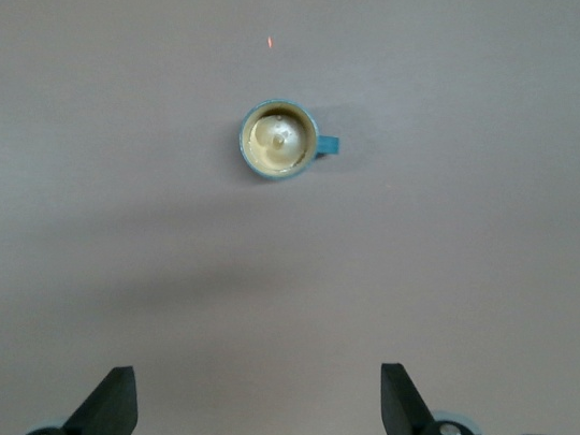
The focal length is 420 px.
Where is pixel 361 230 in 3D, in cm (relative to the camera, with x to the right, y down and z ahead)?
(9.4, 1.7, 54.7)

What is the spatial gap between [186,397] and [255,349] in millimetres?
122

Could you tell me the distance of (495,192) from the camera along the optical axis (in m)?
0.542

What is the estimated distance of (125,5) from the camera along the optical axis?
0.500 metres

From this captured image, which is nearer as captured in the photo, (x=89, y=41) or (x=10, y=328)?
(x=89, y=41)

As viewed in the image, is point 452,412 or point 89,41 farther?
point 452,412

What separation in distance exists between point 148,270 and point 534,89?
547 mm

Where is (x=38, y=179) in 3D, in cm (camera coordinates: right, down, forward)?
(-32.4, -4.8, 52.9)

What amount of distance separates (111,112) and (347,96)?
0.297m

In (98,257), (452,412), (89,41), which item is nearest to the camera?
(89,41)

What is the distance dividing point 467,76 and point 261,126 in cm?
26.5

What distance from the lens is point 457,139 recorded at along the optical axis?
0.531m

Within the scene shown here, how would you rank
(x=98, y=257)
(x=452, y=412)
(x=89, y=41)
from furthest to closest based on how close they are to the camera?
(x=452, y=412) > (x=98, y=257) > (x=89, y=41)

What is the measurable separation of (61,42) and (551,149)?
0.631 metres

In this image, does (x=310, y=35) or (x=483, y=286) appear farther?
(x=483, y=286)

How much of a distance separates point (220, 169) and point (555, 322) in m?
0.502

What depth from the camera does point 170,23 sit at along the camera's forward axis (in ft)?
1.653

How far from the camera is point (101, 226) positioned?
54.0cm

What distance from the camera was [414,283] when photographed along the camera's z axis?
0.558m

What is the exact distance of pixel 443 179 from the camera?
0.538m

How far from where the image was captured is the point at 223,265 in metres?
0.551

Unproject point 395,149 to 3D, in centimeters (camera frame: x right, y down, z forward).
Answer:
(13.5, -8.6, 53.2)

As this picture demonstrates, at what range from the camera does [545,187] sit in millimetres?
542
